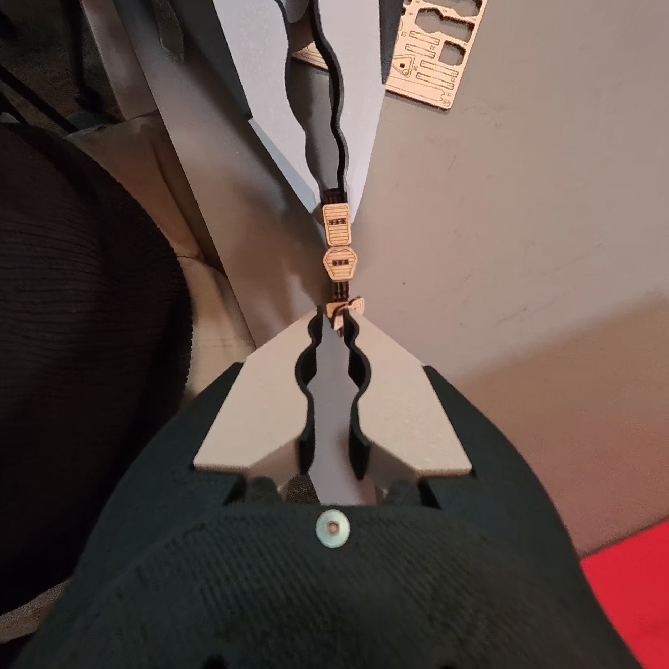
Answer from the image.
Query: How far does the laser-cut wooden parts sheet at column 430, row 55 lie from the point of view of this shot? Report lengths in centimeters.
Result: about 20.1cm
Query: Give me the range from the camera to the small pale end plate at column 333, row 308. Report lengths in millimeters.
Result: about 157mm
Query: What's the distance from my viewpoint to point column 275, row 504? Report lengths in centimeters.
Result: about 5.6cm
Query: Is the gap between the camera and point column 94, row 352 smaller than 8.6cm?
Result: no
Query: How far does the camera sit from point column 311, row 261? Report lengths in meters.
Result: about 0.198m
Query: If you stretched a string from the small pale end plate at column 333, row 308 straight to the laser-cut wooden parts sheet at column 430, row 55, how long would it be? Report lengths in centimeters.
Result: about 20.3cm
